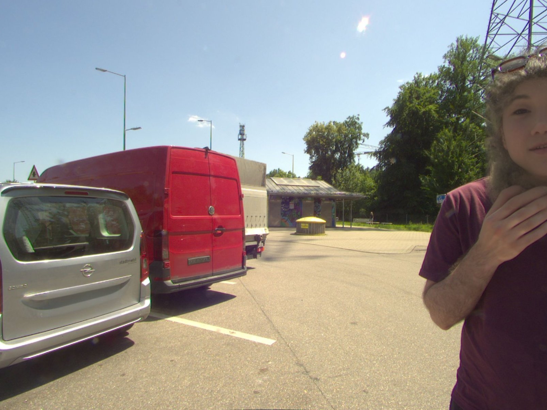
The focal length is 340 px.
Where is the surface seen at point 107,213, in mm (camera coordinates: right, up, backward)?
(-1759, -84, -3533)

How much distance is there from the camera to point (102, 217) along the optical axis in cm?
427

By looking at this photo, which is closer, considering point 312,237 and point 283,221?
point 312,237

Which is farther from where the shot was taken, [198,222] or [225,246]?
[225,246]

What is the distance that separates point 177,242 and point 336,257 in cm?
771

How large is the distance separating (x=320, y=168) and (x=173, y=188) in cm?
6175

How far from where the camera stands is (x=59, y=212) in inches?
122

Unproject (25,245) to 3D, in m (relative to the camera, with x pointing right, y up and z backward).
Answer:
(-2.24, -0.36, -2.99)

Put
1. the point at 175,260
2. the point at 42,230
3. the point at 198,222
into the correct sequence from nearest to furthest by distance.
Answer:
the point at 42,230, the point at 175,260, the point at 198,222

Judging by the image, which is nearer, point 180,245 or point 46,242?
point 46,242

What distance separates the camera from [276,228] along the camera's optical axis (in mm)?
26419

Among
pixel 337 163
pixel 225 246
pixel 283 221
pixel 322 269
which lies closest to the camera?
pixel 225 246

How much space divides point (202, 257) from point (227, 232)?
0.66 m

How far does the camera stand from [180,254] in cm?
499

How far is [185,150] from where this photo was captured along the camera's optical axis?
205 inches

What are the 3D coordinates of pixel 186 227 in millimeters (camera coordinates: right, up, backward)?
(-1319, -336, -5084)

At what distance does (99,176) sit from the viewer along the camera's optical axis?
19.5 feet

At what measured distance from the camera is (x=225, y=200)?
5.82 m

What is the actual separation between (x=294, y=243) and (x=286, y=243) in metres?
0.42

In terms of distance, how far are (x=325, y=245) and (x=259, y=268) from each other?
23.9 ft

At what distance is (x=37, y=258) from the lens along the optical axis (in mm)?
2882

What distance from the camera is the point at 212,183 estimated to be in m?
5.58

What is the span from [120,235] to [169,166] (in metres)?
1.38
